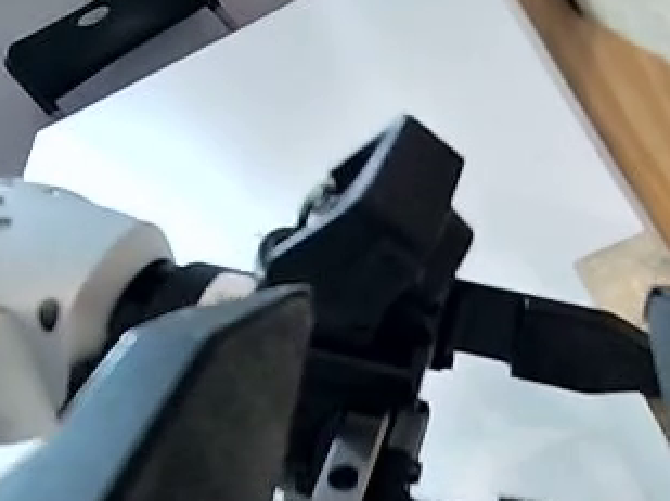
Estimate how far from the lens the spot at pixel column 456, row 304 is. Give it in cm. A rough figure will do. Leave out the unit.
19
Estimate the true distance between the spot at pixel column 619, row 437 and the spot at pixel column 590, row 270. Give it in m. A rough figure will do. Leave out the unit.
0.07
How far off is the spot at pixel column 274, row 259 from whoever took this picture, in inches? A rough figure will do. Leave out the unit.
6
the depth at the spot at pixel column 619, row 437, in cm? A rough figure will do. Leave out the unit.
20
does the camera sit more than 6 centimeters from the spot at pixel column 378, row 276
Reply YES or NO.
YES
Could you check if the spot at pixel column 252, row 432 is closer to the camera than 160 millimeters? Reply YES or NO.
YES
